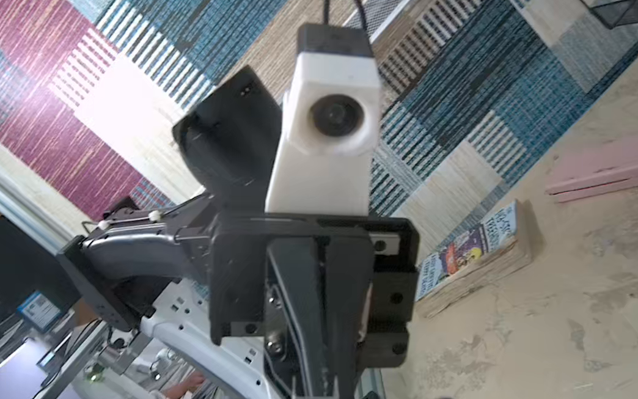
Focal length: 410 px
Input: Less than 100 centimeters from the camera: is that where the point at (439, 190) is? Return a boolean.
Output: True
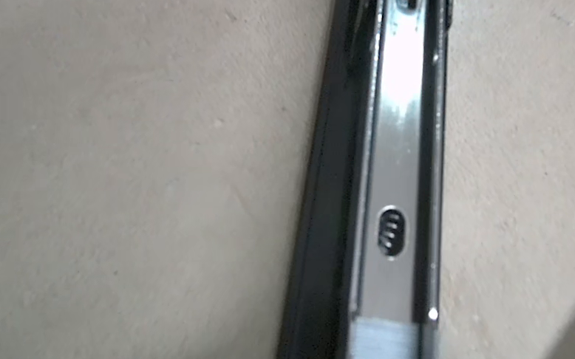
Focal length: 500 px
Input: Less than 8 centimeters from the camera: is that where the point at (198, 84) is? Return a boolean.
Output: False
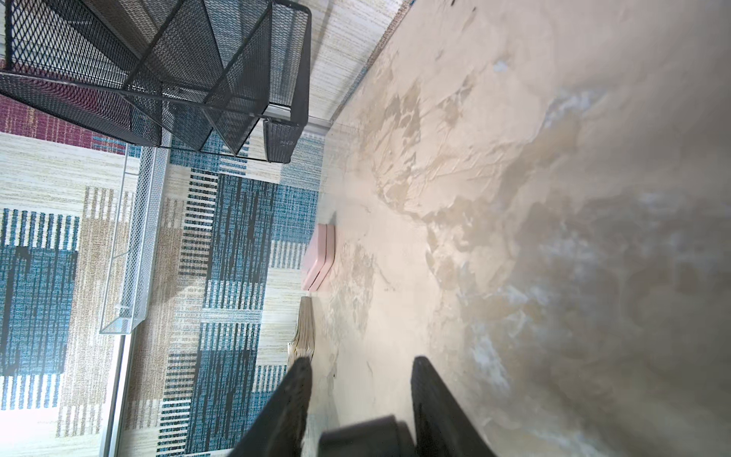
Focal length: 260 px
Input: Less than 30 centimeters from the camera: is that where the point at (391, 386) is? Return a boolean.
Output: True
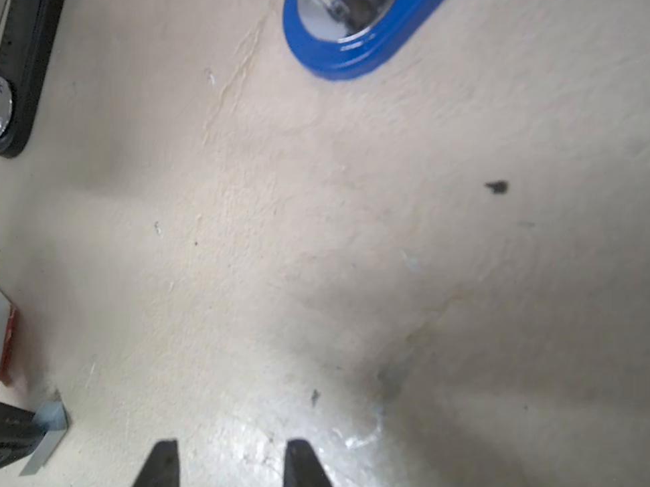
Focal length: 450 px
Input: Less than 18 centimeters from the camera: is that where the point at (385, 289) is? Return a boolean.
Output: True
